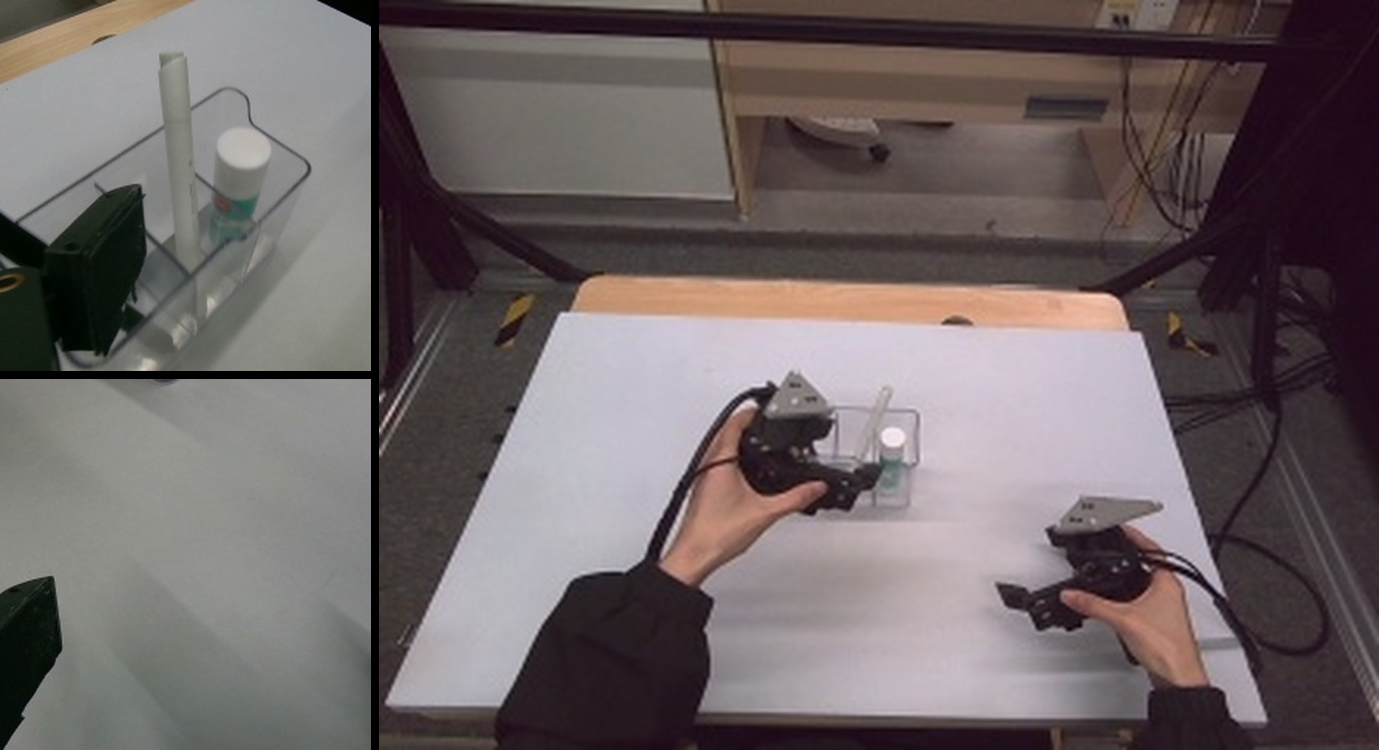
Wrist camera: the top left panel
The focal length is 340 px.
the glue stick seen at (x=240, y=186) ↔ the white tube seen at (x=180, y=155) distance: 31 mm
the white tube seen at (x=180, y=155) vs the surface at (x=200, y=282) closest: the surface at (x=200, y=282)
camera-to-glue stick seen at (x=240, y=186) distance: 155 mm
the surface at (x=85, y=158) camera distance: 281 mm
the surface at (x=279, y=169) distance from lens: 176 mm
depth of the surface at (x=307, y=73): 343 mm
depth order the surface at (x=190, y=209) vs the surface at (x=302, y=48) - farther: the surface at (x=302, y=48)
